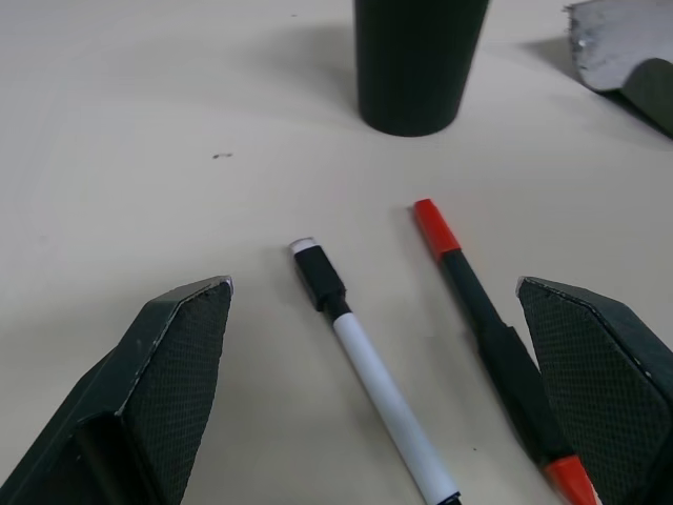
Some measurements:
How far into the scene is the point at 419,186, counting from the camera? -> 7.8 inches
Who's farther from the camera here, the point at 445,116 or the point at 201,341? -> The point at 445,116
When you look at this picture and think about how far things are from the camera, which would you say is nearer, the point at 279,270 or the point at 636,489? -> The point at 636,489
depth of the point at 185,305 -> 3.0 inches
